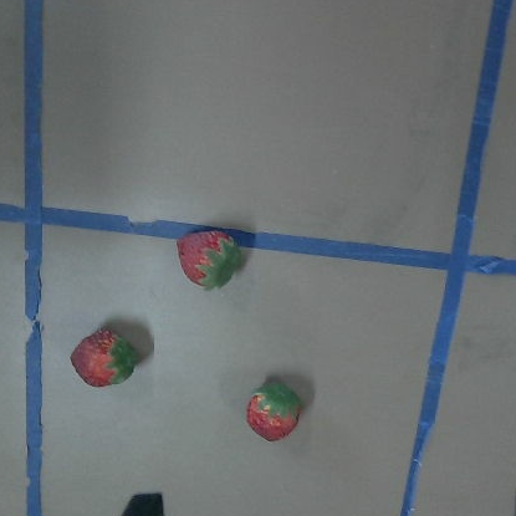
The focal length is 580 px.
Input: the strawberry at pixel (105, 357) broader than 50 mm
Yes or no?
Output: no
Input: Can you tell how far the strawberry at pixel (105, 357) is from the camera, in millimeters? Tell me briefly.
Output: About 319 mm from the camera.
